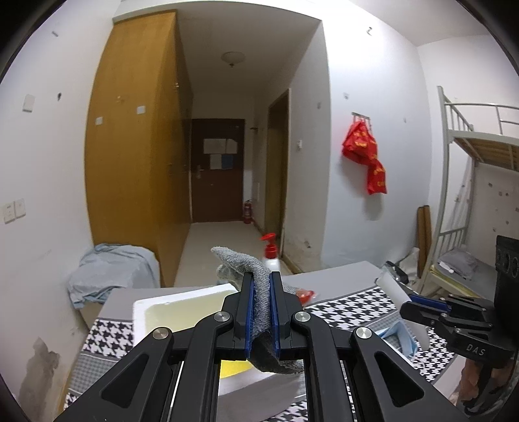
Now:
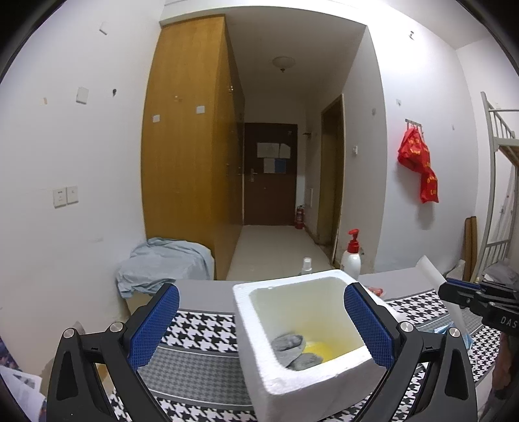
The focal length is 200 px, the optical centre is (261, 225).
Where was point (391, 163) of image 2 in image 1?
[335, 156]
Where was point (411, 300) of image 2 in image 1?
[347, 301]
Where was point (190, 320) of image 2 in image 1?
[122, 330]
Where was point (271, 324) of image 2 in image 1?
hidden
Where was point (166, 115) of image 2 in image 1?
[108, 117]
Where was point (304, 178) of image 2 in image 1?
[251, 173]
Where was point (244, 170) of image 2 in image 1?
[190, 167]
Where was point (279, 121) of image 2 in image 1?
[226, 116]
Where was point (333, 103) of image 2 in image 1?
[280, 98]
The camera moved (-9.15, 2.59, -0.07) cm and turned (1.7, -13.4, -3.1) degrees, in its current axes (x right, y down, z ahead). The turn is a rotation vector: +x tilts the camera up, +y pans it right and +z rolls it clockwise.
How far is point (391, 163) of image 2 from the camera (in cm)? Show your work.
Same point in image 1: (335, 156)
Lens distortion: too large to triangulate
Depth by eye ≈ 120.5 cm
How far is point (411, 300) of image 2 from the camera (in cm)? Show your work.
Same point in image 1: (347, 301)
Lens distortion: too large to triangulate
Depth by eye ≈ 42.3 cm
